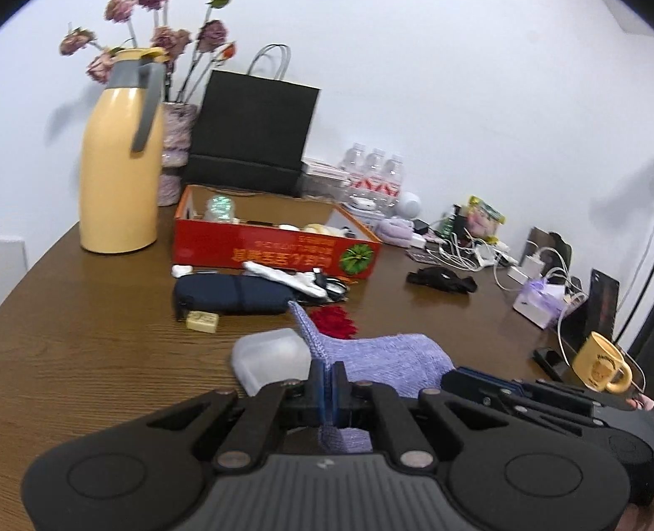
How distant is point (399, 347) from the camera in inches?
8.44

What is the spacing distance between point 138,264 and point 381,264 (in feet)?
1.451

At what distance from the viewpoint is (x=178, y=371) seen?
0.796 ft

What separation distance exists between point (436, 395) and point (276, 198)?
0.599 metres

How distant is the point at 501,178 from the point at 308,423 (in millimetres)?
1153

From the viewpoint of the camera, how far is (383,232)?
763 mm

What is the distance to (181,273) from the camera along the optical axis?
379mm

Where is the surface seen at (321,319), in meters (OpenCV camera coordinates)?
(-0.006, 0.059, 0.336)

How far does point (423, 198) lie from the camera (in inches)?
36.75

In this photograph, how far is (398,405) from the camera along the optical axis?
0.272 ft

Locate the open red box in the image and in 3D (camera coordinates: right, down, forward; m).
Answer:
[276, 249], at (-0.074, -0.025, 0.451)

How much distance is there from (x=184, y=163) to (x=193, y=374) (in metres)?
0.521

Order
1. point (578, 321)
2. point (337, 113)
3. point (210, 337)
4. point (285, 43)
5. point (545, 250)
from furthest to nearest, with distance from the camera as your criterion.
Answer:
point (545, 250) > point (337, 113) > point (285, 43) > point (578, 321) > point (210, 337)

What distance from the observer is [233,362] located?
25.4cm

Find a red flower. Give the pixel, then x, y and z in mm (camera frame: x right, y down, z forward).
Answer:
(334, 322), at (9, 62, 337)

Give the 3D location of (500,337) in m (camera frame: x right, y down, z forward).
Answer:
(0.302, 0.118, 0.469)

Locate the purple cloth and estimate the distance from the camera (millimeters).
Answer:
(380,361), 200 millimeters

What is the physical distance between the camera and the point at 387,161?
83.8cm

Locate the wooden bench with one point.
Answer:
[96, 328]

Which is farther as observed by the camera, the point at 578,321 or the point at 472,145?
the point at 472,145

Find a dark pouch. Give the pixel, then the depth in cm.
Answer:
(230, 294), 33.1 cm

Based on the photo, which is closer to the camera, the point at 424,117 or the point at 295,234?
the point at 295,234
